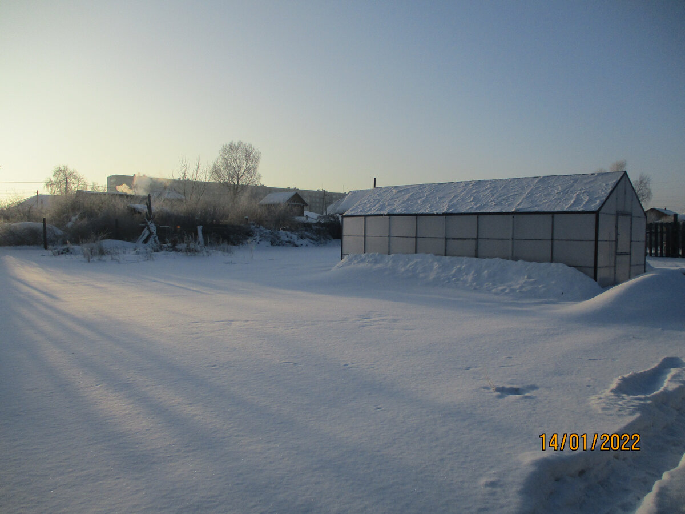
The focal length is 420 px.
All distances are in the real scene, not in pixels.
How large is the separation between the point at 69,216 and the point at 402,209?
25564 millimetres

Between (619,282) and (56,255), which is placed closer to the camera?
(619,282)

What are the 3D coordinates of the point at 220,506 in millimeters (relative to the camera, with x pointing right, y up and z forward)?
(-750, -1534, 2576)

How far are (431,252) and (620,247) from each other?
5805 millimetres

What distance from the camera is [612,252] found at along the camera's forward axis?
12.6 metres

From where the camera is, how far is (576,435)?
11.4 ft

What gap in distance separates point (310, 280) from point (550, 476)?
11269 mm

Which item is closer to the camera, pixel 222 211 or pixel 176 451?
pixel 176 451

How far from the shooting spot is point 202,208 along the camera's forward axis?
31688mm

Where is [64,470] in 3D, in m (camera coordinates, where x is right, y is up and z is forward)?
(-1.95, -1.50, 2.95)

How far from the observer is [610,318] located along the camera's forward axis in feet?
26.6

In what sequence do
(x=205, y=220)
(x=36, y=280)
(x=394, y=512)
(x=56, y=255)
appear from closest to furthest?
1. (x=394, y=512)
2. (x=36, y=280)
3. (x=56, y=255)
4. (x=205, y=220)

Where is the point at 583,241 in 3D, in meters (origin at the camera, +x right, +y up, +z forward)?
(6.84, 0.45, 11.89)

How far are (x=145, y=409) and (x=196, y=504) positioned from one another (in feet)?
5.46

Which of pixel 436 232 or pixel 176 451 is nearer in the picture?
pixel 176 451

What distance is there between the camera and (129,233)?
29109 millimetres

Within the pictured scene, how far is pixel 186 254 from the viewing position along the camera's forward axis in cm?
2228

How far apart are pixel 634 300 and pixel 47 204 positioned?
49.2 metres

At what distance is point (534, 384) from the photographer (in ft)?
15.2

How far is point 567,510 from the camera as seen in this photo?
8.86 feet

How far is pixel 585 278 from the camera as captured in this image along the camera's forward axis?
1146 cm

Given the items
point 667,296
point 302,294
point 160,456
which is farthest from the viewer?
point 302,294

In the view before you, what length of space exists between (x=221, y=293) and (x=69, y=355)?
5680 millimetres
